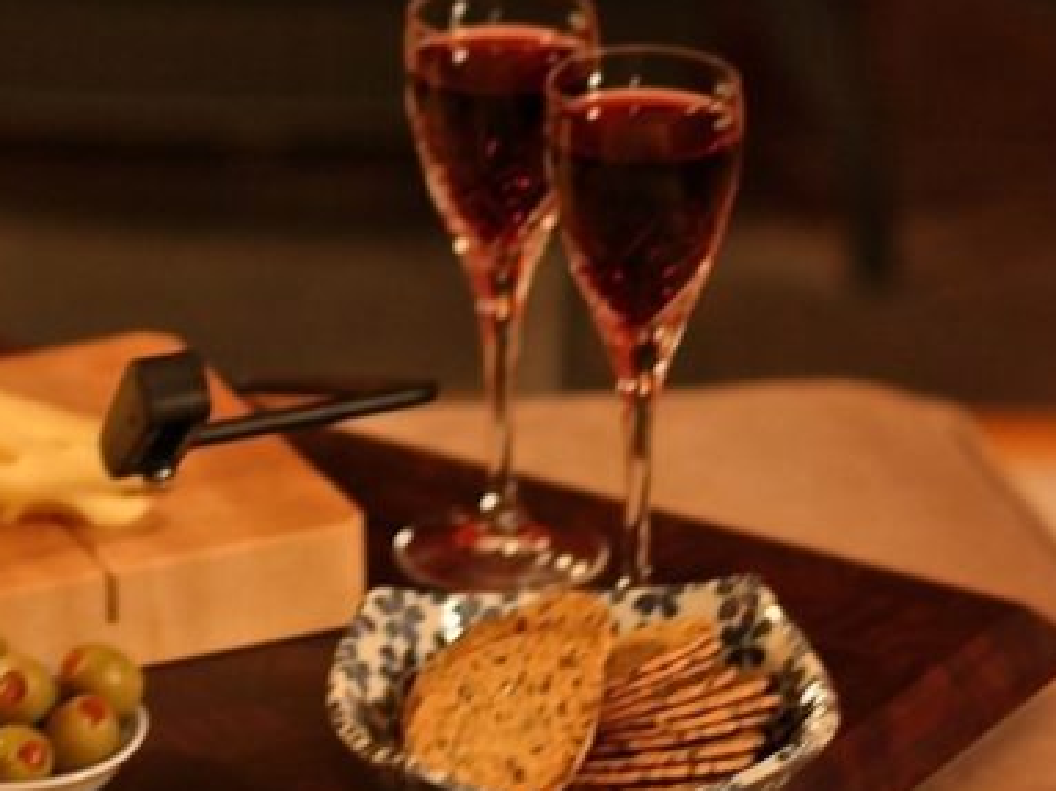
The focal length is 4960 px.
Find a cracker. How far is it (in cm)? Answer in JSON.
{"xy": [514, 701], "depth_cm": 129.2}
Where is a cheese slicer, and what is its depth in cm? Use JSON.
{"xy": [186, 409], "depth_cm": 135.9}
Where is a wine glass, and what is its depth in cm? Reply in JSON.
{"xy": [494, 241], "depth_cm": 145.8}
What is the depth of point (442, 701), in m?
1.305
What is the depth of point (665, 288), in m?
1.375
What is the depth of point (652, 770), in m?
1.281
